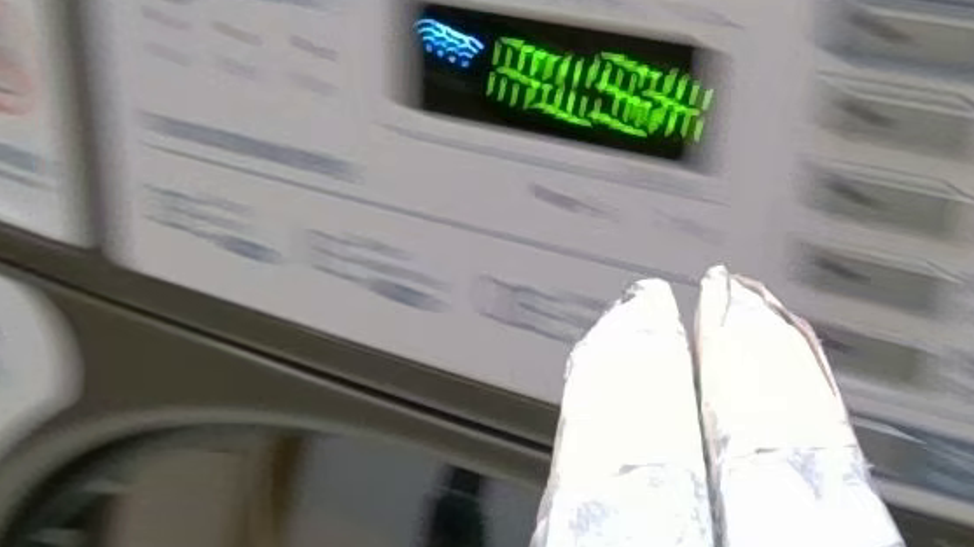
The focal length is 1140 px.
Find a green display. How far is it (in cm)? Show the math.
Pixel: (567, 84)
Opposite edges: (551, 137), (570, 25)
Size in pixels = sqrt((570 - 551)**2 + (137 - 25)**2) = 114 px
Actual size ~ 2.4 cm
Distance = focal length * actual size / size in pixels = 1140 * 2.4 / 114 = 24.0 cm
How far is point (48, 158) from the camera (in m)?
0.330
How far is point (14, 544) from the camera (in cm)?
43.2
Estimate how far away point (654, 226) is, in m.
0.247
